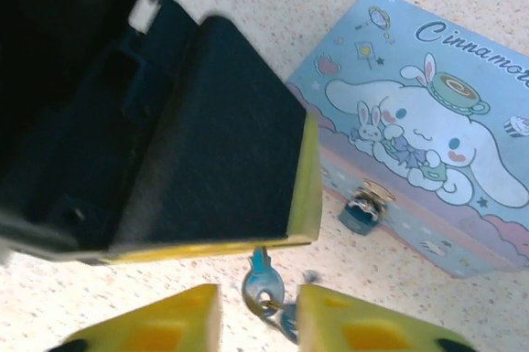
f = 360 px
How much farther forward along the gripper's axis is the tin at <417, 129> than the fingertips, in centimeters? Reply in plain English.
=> Roughly 13.4 cm.
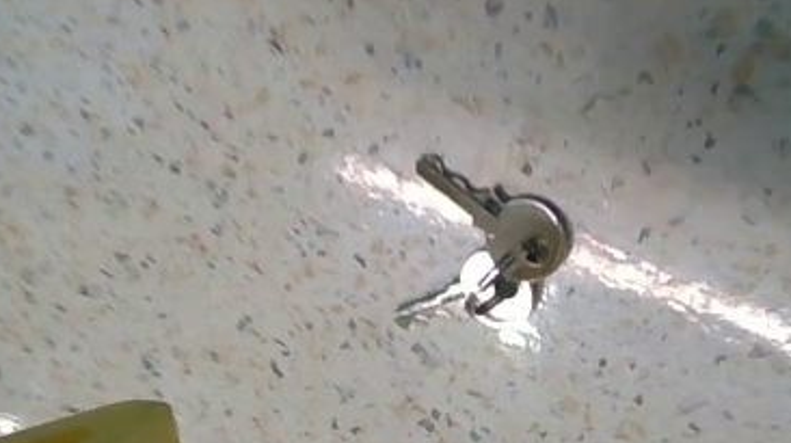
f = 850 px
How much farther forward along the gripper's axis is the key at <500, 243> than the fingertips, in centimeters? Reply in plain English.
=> Roughly 5.3 cm.
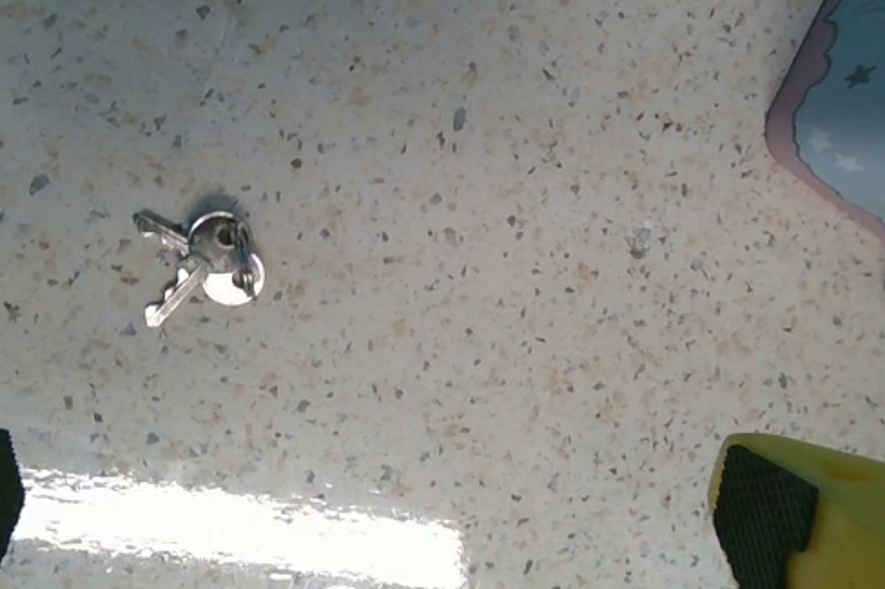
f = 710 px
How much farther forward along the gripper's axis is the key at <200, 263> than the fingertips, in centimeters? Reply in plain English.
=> Roughly 6.3 cm.
